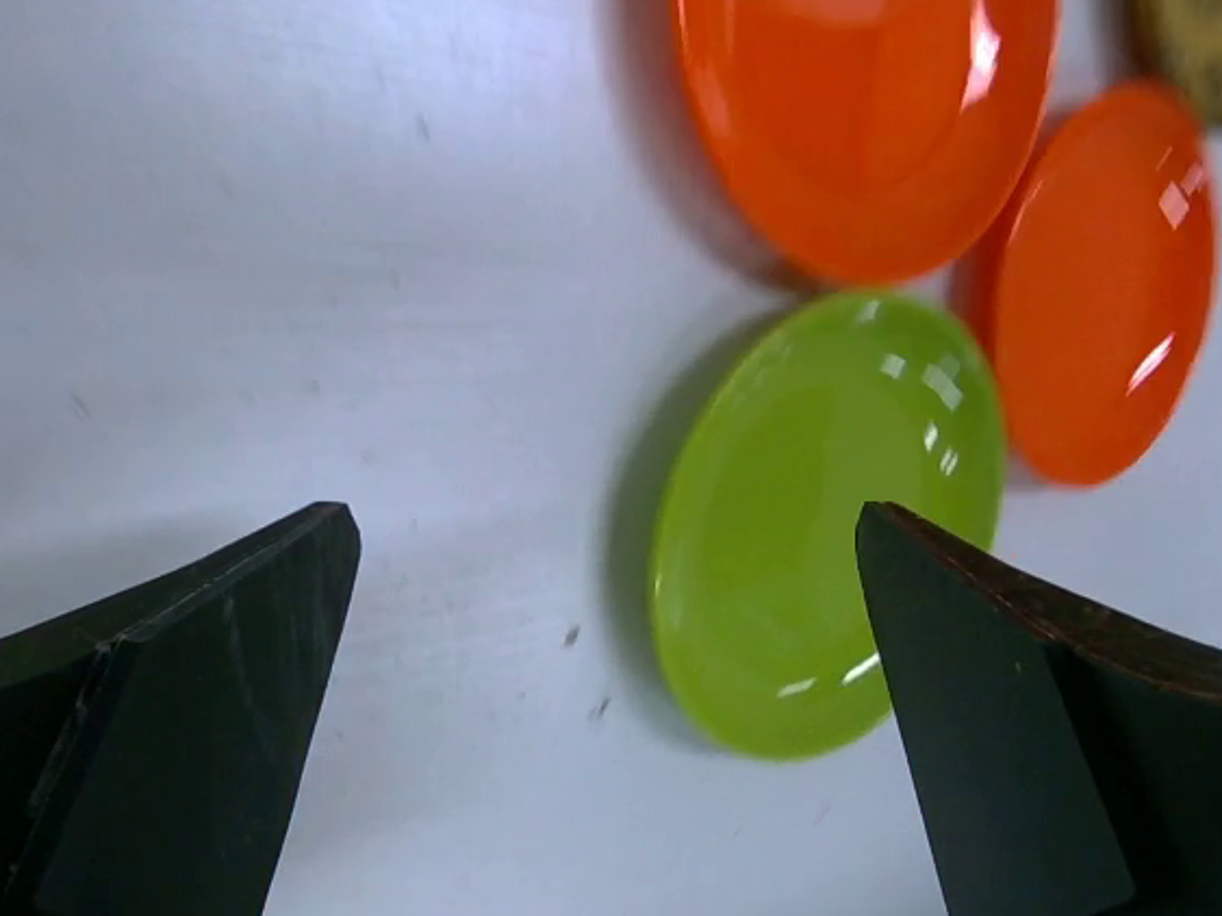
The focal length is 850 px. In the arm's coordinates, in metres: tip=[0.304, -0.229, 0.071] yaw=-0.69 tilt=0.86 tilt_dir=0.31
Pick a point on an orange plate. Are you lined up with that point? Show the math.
Orange plate: at (869, 35)
Where the gripper would land if lowered vertically: (463, 447)
Error right in the picture ≈ 0.125 m
Error up in the picture ≈ 0.107 m
Picture right, in the arm's axes = (cos(yaw), sin(yaw)) = (cos(-0.69), sin(-0.69)) = (0.771, -0.637)
Picture up, in the arm's axes = (-sin(yaw), cos(yaw)) = (0.637, 0.771)
Move = error right × picture right + error up × picture up = 0.125 × (0.771, -0.637) + 0.107 × (0.637, 0.771) = (0.165, 0.003) m
New position = tip + move = (0.304, -0.229) + (0.165, 0.003) = (0.469, -0.226) m
Distance to move = √(0.165² + 0.003²) = 0.165 m
Lined up (within 0.02 m)? 0.165 ≥ 0.02, so no
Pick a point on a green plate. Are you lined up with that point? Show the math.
Green plate: at (862, 402)
Where the gripper would land if lowered vertically: (463, 447)
Error right in the picture ≈ 0.131 m
Error up in the picture ≈ -0.001 m
Picture right, in the arm's axes = (cos(yaw), sin(yaw)) = (cos(-0.69), sin(-0.69)) = (0.771, -0.637)
Picture up, in the arm's axes = (-sin(yaw), cos(yaw)) = (0.637, 0.771)
Move = error right × picture right + error up × picture up = 0.131 × (0.771, -0.637) + (-0.001) × (0.637, 0.771) = (0.100, -0.084) m
New position = tip + move = (0.304, -0.229) + (0.100, -0.084) = (0.404, -0.313) m
Distance to move = √(0.100² + (-0.084)²) = 0.131 m
Lined up (within 0.02 m)? 0.131 ≥ 0.02, so no
